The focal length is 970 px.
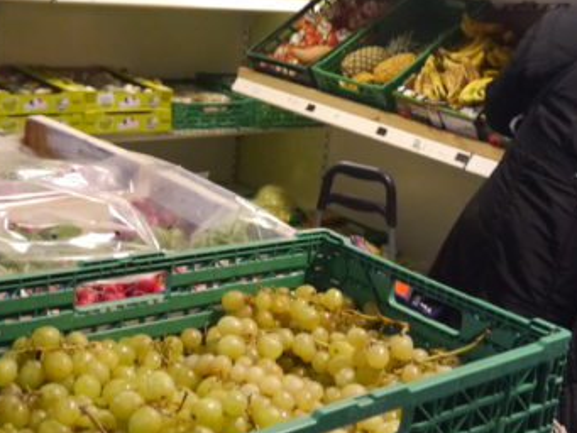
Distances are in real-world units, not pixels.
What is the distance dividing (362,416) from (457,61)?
2.23 m

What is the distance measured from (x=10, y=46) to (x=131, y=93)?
2.10 ft

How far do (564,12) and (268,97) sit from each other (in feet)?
4.62

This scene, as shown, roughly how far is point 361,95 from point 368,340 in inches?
76.9

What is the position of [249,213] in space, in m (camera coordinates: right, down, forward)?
(-0.07, 0.00, 1.75)

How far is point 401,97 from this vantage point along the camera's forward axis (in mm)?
2899

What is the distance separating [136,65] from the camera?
414 cm

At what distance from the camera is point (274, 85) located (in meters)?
3.33

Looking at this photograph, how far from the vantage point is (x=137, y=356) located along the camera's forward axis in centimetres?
119

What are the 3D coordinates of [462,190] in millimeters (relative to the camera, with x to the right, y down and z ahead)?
(630, -95, 3468)

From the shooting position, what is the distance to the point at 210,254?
4.41ft

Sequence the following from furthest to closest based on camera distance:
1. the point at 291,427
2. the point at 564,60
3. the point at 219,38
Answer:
the point at 219,38, the point at 564,60, the point at 291,427

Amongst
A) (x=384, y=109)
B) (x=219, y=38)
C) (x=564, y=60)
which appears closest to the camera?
(x=564, y=60)

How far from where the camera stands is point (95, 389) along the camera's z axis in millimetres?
1056

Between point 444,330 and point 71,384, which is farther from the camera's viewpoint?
point 444,330

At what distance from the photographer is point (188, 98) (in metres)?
3.77

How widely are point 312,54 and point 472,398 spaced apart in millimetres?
2402

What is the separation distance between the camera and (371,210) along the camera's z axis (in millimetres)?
3160

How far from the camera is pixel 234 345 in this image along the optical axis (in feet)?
3.84

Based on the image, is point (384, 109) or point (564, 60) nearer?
point (564, 60)

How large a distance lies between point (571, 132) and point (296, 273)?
839 mm

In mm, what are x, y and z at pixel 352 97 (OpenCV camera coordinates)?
(207, -381, 3104)

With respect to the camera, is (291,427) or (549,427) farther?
(549,427)
